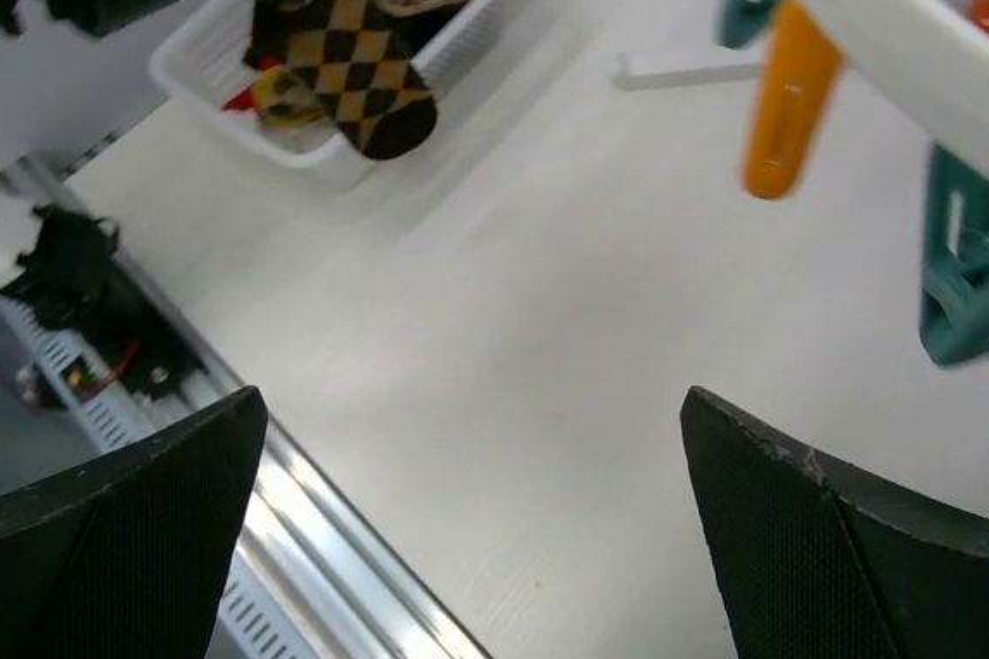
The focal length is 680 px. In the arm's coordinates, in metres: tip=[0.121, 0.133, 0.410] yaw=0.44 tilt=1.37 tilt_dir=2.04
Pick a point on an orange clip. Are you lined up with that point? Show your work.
Orange clip: at (804, 61)
Going straight down, the gripper lands at: (556, 589)
Gap right in the image ≈ 0.077 m
Gap up in the image ≈ 0.062 m
Image right, in the arm's axes = (cos(yaw), sin(yaw)) = (cos(0.44), sin(0.44)) = (0.905, 0.426)
Image up, in the arm's axes = (-sin(yaw), cos(yaw)) = (-0.426, 0.905)
Move = gap right · image right + gap up · image up = 0.077 · (0.905, 0.426) + 0.062 · (-0.426, 0.905) = (0.043, 0.089) m
New position = tip + move = (0.121, 0.133) + (0.043, 0.089) = (0.164, 0.222) m
Distance to move = √(0.043² + 0.089²) = 0.099 m
Lined up (within 0.02 m)? 0.099 ≥ 0.02, so no
